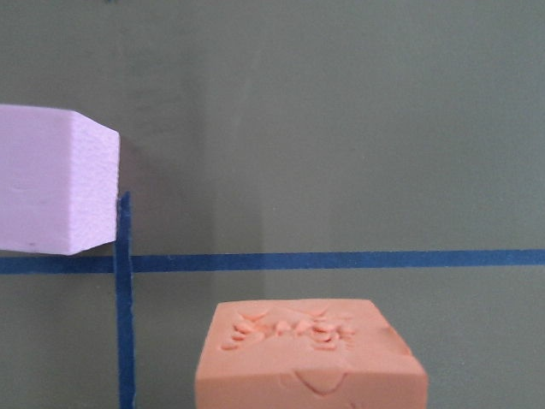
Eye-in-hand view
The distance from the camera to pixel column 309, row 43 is 23 cm.
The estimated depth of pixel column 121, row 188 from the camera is 22 cm.
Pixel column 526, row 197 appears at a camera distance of 24 cm.
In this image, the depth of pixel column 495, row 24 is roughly 24 cm.
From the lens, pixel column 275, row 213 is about 23 cm away.
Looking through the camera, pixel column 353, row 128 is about 23 cm away.
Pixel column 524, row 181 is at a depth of 24 cm.
